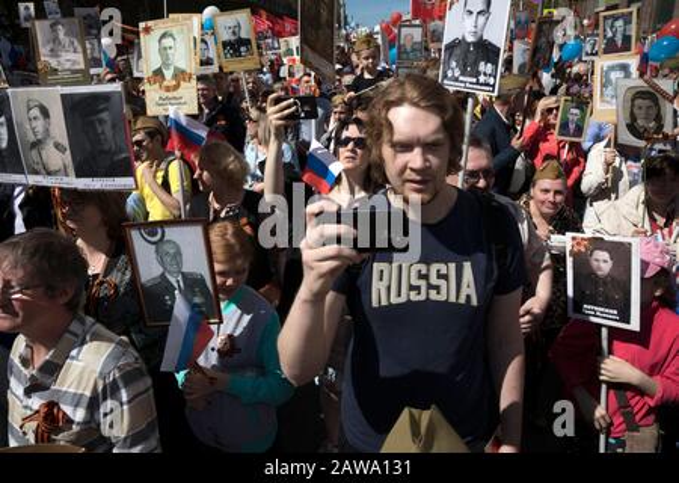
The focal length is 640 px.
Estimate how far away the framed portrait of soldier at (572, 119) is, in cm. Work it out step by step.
Opposite edges: (576, 96), (569, 141)
True size ≈ 38.4 cm
Size in pixels = sqrt((576 - 569)^2 + (141 - 96)^2) = 46 px
Distance from the camera = focal length * true size / size in pixels = 640 * 38.4 / 46 = 534.3 cm
